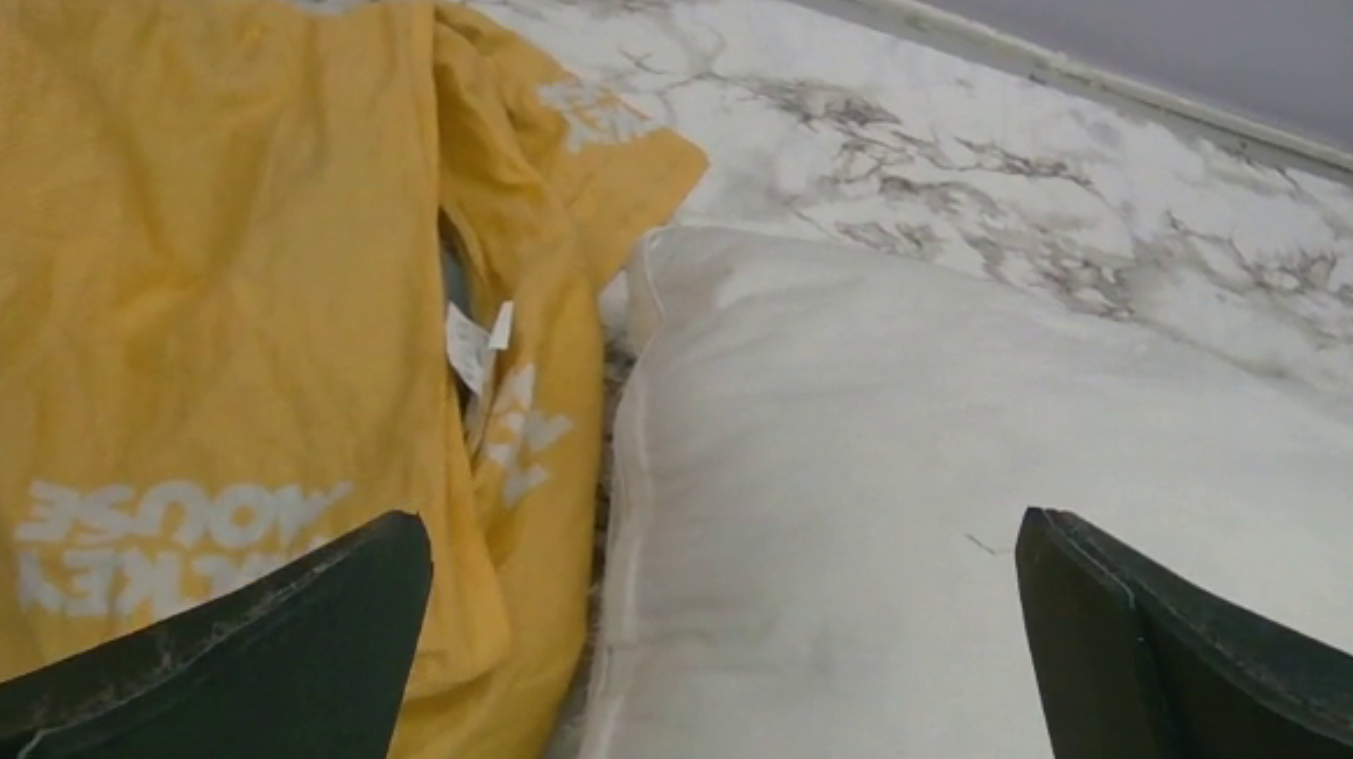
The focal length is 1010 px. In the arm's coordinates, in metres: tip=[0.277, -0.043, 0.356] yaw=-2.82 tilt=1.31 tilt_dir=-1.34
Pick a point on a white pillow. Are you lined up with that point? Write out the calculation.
White pillow: pixel (867, 403)
Spot straight below the gripper: (537, 731)
Offset right in the image ~ 0.098 m
Offset up in the image ~ 0.107 m
Image right, in the arm's axes = (cos(yaw), sin(yaw)) = (cos(-2.82), sin(-2.82)) = (-0.949, -0.316)
Image up, in the arm's axes = (-sin(yaw), cos(yaw)) = (0.316, -0.949)
Move = offset right * image right + offset up * image up = 0.098 * (-0.949, -0.316) + 0.107 * (0.316, -0.949) = (-0.059, -0.133) m
Target = tip + move = (0.277, -0.043) + (-0.059, -0.133) = (0.218, -0.176) m
Distance to move = sqrt((-0.059)**2 + (-0.133)**2) = 0.145 m
Lined up (within 0.02 m)? 0.145 >= 0.02, so no
